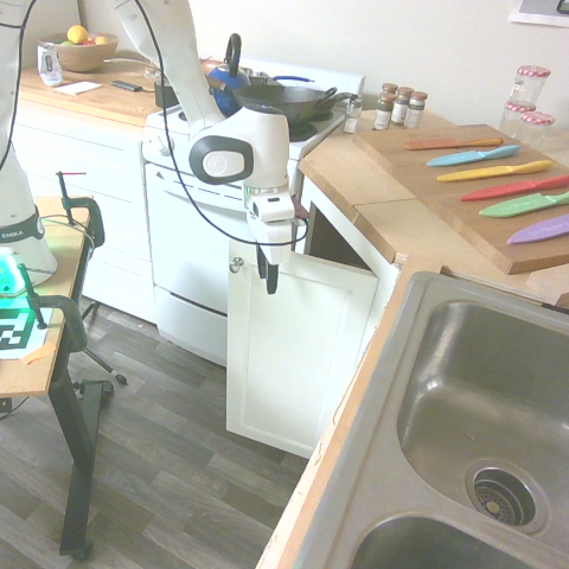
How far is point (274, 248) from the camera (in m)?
0.816
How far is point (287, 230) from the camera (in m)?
0.810
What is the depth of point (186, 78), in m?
0.811
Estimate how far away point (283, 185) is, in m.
0.828
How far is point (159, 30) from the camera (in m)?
0.670
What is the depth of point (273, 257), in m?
0.823
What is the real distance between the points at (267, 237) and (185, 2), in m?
0.375
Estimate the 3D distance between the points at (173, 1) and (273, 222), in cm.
36.1
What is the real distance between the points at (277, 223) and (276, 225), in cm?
0.5
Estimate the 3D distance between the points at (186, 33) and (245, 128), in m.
0.165
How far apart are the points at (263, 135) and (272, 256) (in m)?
0.205
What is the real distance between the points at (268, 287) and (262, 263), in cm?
6.2
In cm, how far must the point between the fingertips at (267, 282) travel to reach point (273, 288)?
3.3
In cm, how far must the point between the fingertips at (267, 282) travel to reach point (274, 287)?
3.4
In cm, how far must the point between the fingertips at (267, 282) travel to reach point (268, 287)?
3.5
